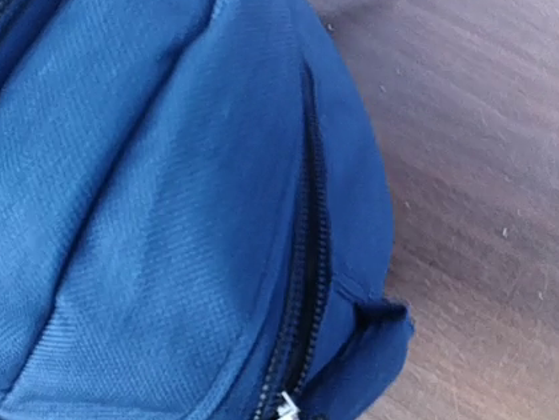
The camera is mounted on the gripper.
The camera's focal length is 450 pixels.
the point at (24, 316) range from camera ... 68mm
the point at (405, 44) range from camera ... 240mm
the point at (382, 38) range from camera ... 243mm
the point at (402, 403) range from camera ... 203mm
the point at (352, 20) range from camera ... 248mm
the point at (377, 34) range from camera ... 244mm
